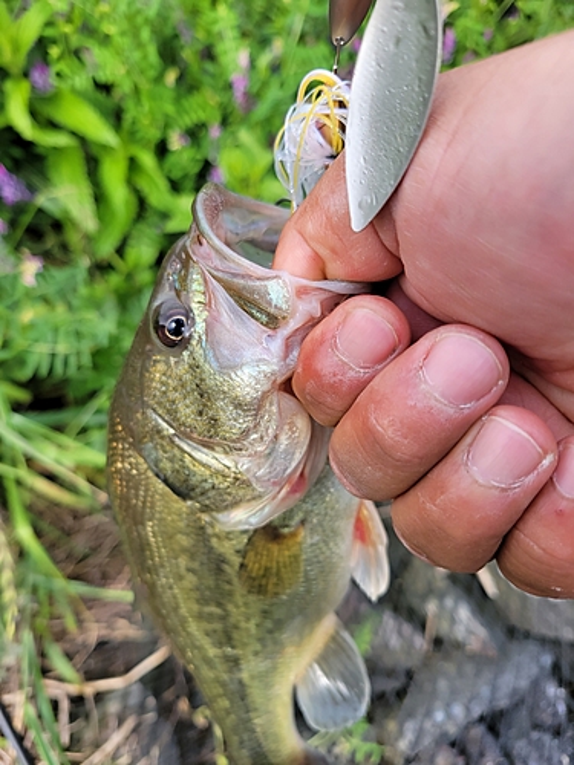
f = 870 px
Prompt: Tell me how far into the scene the fishing lure at (311,133) sits, measured from the camera.
Options: 12.7 cm | 25.7 cm
Response: 25.7 cm

